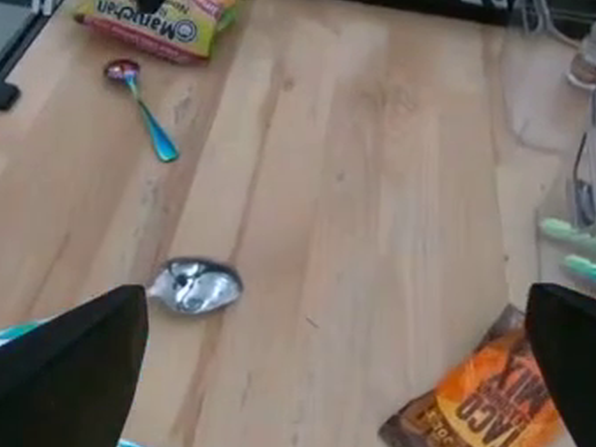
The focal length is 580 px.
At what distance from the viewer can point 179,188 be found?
423mm

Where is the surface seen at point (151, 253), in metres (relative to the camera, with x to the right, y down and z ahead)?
(-0.100, 0.020, 0.386)

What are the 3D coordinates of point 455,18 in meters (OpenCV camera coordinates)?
(0.165, -0.217, 0.601)

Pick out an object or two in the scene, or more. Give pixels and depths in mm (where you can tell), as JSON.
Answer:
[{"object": "orange-brown snack pack", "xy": [476, 407], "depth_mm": 326}, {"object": "yellow noodle pack", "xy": [163, 15]}]

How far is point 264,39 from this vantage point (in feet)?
1.788

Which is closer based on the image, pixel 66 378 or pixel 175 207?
pixel 66 378

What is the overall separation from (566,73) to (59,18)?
0.493 metres

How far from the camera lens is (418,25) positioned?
1.925 feet

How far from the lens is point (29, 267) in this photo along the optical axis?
369mm

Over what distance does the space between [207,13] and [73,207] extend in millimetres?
218

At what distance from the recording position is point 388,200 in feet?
1.438

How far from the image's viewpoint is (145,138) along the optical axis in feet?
1.475

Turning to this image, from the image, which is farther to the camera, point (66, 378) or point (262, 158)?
point (262, 158)

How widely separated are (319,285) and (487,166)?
0.612 ft

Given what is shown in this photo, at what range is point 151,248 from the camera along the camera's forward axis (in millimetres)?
388

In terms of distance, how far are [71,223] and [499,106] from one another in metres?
0.379

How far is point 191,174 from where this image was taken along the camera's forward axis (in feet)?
1.420

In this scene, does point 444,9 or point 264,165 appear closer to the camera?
point 264,165
